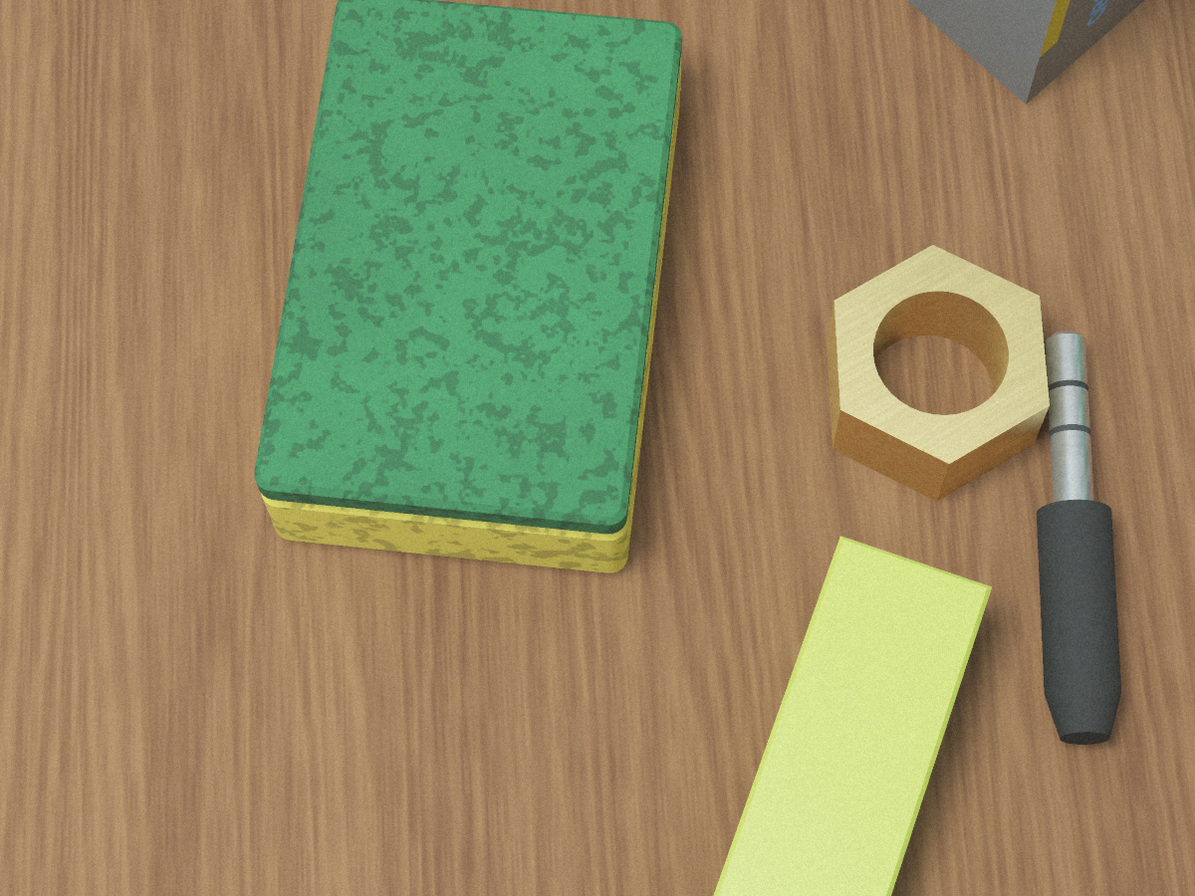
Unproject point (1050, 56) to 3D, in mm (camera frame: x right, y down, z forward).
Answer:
(74, -64, 406)

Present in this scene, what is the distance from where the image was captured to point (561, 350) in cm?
37.5

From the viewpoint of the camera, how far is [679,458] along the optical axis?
15.57 inches

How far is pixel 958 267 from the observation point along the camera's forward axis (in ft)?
1.274

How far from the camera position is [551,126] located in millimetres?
389

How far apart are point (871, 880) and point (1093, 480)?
0.081 meters

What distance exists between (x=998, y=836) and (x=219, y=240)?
6.26 inches

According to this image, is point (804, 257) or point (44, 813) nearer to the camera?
point (44, 813)

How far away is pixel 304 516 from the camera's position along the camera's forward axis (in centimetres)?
37.8

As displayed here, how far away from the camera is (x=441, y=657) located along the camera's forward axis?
0.384 m

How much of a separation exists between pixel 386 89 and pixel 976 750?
0.138 m

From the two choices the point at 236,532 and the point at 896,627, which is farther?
the point at 236,532

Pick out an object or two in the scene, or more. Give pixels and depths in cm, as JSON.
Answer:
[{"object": "nut", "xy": [961, 318], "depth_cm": 39.4}]

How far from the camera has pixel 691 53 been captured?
422 millimetres

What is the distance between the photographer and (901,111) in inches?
16.45

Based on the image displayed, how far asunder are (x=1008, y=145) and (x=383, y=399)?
0.118m

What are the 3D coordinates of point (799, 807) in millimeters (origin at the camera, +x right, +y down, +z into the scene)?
(29, 52, 355)

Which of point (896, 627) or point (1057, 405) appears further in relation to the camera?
point (1057, 405)
